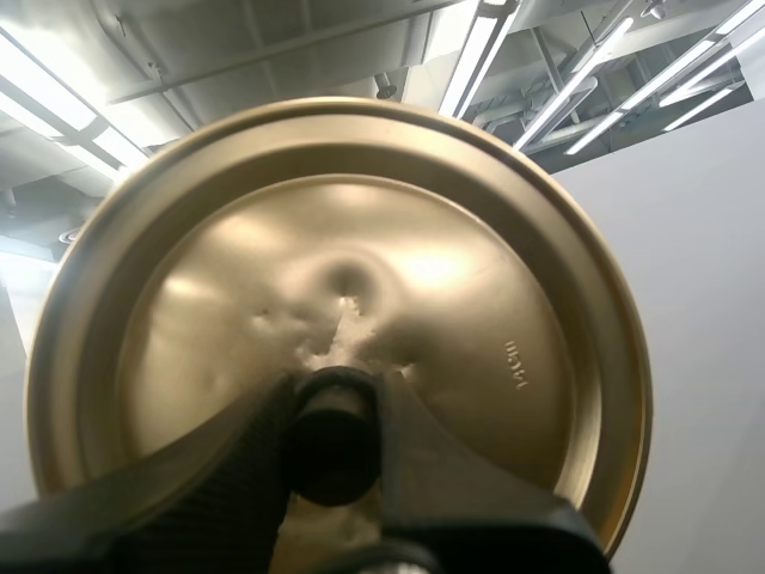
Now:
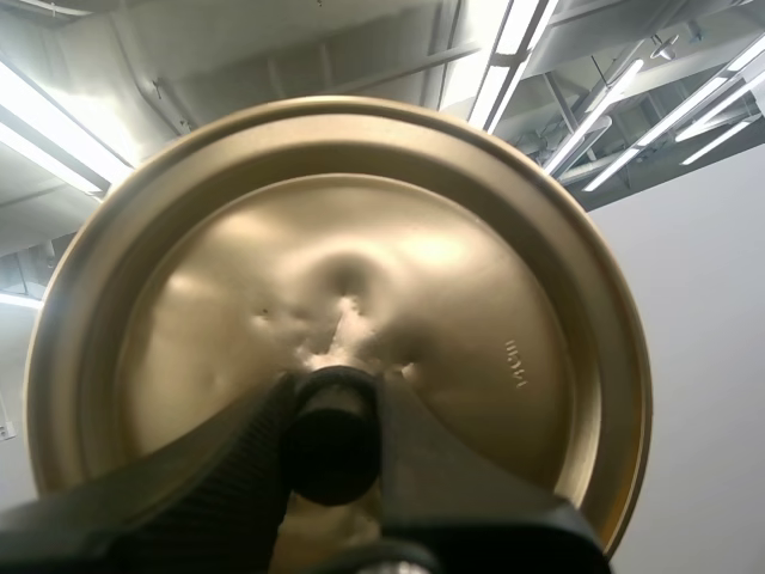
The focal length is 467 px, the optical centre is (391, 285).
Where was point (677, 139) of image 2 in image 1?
[660, 104]
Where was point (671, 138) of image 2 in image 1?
[654, 102]
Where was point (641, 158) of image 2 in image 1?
[624, 122]
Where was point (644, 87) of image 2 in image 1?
[632, 49]
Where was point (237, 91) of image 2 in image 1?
[209, 33]
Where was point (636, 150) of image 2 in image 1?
[620, 113]
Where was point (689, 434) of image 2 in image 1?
[655, 391]
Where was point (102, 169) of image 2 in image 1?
[65, 113]
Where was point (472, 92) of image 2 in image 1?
[458, 45]
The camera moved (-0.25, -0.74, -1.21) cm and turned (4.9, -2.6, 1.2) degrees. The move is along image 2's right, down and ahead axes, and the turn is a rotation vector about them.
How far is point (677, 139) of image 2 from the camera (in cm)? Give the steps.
Same point in image 1: (660, 104)
Lens distortion: small
Corrected for the turn = (660, 104) rotated by (-4.9, 2.6, -1.2) degrees = (677, 139)
Disparity in x = 677 - 677 = 0 px, too small to triangulate
Depth ~ 499.2 cm
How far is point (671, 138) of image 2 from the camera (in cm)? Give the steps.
Same point in image 1: (654, 102)
Lens distortion: small
Corrected for the turn = (654, 102) rotated by (-4.9, 2.6, -1.2) degrees = (671, 137)
Disparity in y = 137 - 138 = -1 px, too small to triangulate
Depth ~ 498.1 cm
